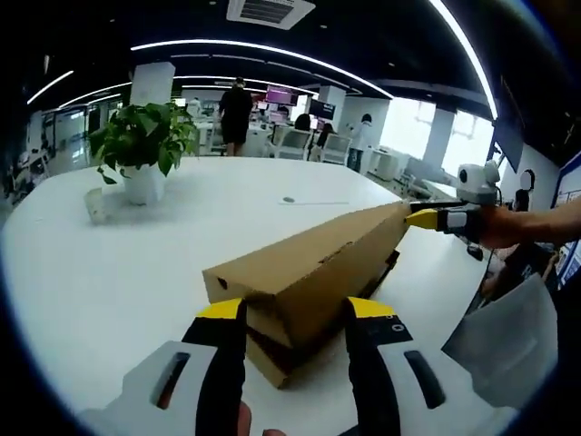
Input: Is the separation between the point at <402, 173> and the camera under 900 centimeters?
Output: yes
Input: I want to know how far the white table at <136, 263> is from the camera.
Output: 26.6 centimeters
Input: Which is nearer to us in this shot, the potted green plant at <143, 145> or the point at <152, 188>?
Output: the potted green plant at <143, 145>
